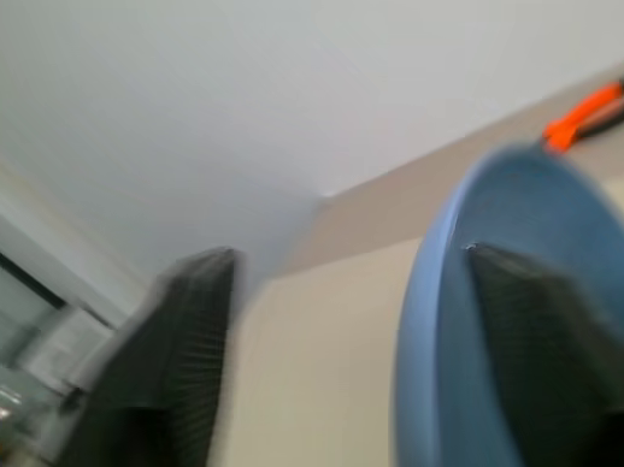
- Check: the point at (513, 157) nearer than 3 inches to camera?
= No.
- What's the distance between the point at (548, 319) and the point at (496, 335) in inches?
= 0.5
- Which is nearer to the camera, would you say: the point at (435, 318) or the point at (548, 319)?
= point at (548, 319)
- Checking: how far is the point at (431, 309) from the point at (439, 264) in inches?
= 0.4
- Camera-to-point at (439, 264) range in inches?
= 4.0
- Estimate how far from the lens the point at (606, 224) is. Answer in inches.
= 7.1
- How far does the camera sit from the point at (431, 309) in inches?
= 3.7
